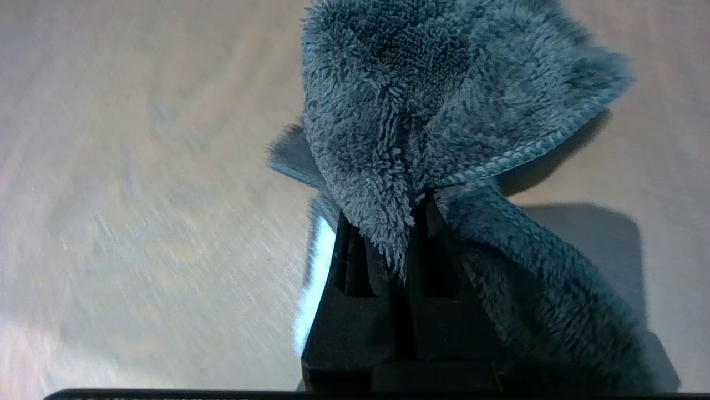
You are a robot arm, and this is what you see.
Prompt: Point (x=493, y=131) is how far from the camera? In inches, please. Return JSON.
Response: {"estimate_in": 4.8}

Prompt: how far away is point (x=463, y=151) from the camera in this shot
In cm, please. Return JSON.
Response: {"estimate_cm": 12.1}

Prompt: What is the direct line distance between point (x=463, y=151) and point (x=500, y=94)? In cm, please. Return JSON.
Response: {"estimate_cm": 2.6}

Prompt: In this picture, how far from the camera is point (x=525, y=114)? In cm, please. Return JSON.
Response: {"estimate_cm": 12.3}

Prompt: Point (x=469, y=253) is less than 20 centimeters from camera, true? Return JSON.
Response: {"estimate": true}

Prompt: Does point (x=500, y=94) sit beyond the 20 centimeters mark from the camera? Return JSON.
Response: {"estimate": false}

